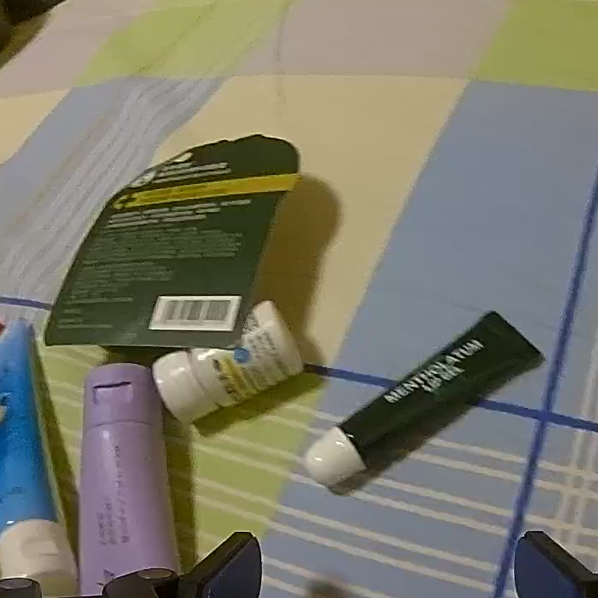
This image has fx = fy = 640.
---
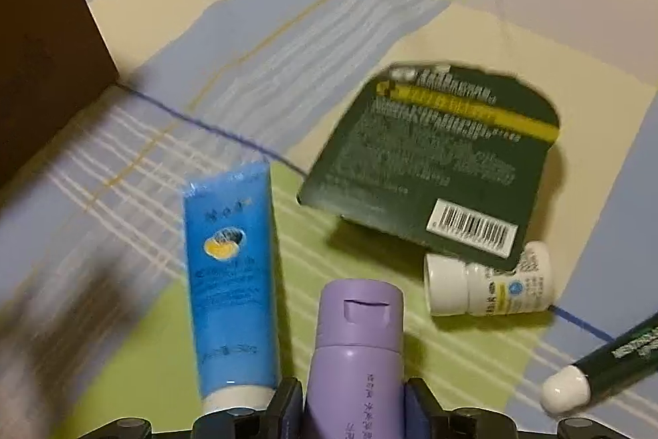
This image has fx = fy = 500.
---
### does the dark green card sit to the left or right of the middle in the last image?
right

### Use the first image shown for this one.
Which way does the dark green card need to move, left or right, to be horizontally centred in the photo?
right

